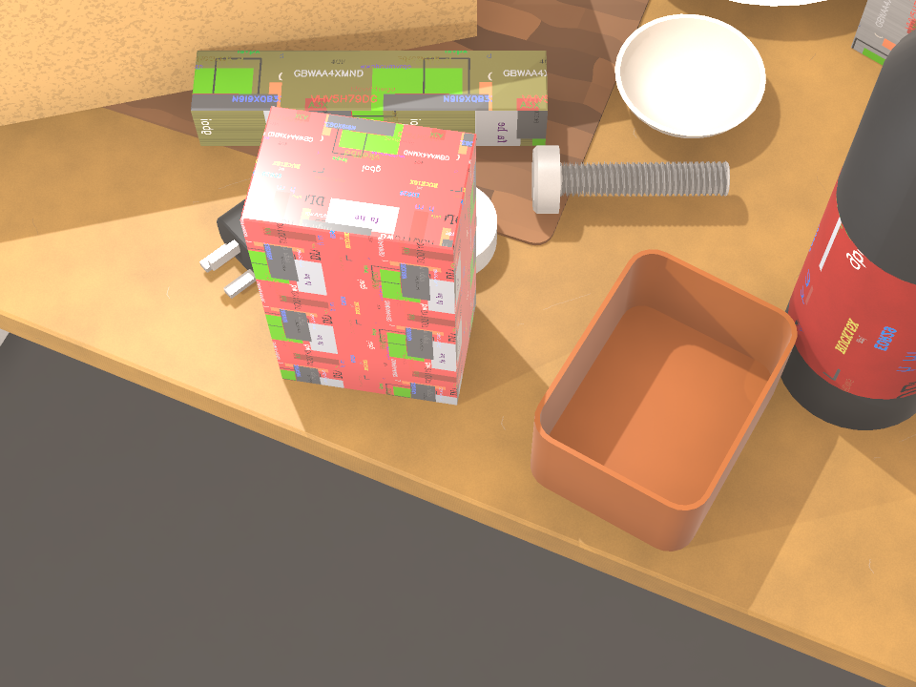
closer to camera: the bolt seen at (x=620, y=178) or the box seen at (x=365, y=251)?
The box
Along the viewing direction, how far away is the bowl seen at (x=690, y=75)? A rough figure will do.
35 inches
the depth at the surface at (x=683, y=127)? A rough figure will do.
34 inches
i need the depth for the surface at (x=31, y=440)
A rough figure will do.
71 inches
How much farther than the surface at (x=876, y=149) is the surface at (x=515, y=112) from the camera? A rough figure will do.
9 inches
